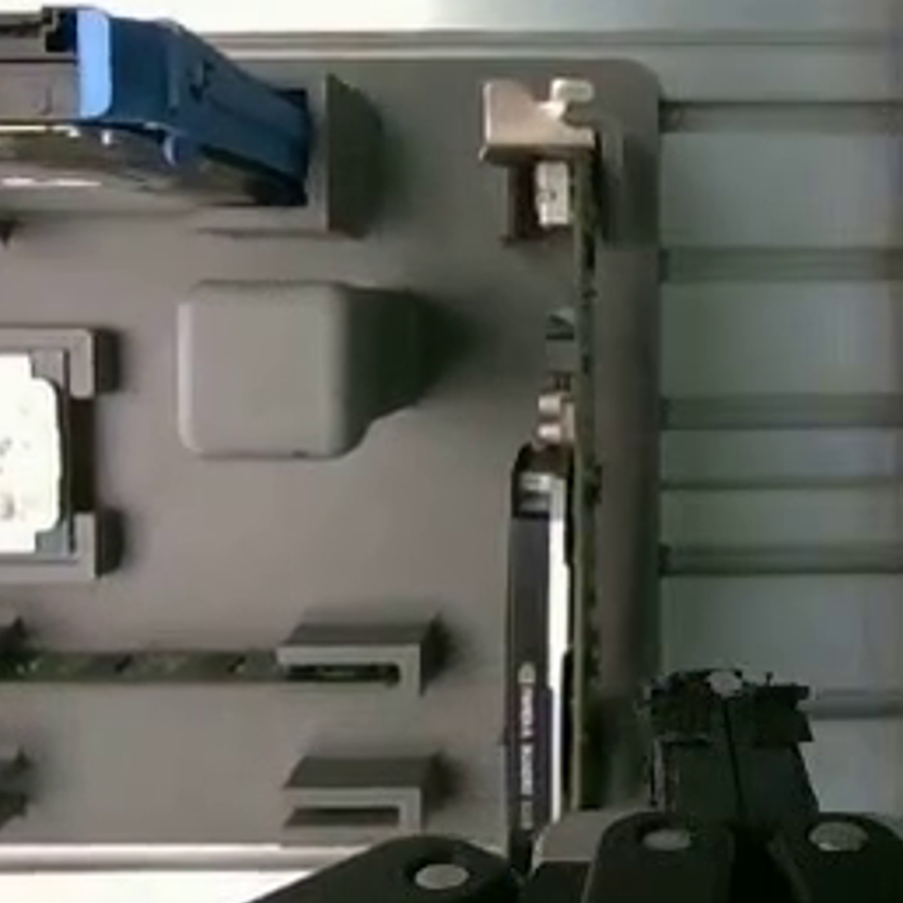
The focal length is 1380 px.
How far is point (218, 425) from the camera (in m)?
0.224
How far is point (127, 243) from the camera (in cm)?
36.2
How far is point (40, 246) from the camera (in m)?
0.362
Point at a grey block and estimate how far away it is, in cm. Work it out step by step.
Location: (288, 369)
Opposite edges: (301, 285), (301, 456)
Size in the image = 456 − 285 = 171 px
Physical size ≈ 2.8 cm
Distance = focal length × physical size / size in the image = 1380 × 2.8 / 171 = 22.6 cm
